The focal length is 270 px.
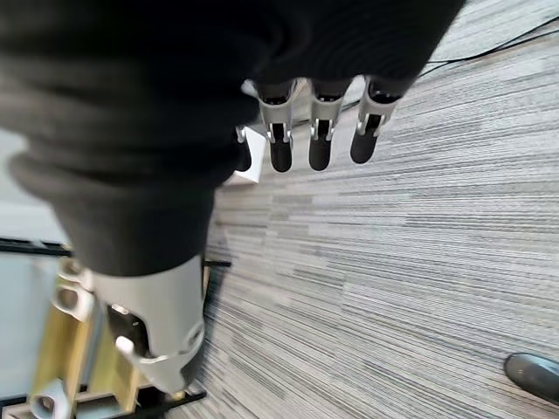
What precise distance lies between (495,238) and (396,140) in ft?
1.025

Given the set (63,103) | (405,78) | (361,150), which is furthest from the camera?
(361,150)

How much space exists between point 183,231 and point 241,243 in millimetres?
978

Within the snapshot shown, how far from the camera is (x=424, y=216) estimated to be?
0.617m

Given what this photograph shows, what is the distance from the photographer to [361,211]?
2.367 feet

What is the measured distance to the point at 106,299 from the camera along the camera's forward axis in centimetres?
6.5

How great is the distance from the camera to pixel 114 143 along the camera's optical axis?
0.150 ft

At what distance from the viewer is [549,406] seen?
0.425m

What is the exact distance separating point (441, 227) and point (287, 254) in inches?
16.72

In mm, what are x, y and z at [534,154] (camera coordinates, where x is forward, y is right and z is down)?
(503, 493, -125)

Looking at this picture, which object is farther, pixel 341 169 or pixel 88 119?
pixel 341 169

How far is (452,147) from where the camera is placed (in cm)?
60.3

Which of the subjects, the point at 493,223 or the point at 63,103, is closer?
the point at 63,103

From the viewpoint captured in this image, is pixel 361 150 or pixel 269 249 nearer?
pixel 361 150

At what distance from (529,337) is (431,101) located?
1.714 feet

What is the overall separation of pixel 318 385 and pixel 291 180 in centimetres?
60.2

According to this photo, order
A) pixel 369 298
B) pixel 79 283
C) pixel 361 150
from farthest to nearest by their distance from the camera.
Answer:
pixel 79 283
pixel 369 298
pixel 361 150

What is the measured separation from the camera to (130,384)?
871 millimetres

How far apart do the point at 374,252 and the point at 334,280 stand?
130mm

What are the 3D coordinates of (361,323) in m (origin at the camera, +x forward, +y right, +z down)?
(0.668, 0.228, 0.245)

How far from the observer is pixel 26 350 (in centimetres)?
89.5

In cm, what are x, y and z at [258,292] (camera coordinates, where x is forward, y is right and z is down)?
(92.7, -3.1, 23.8)

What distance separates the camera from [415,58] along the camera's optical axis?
0.065 metres
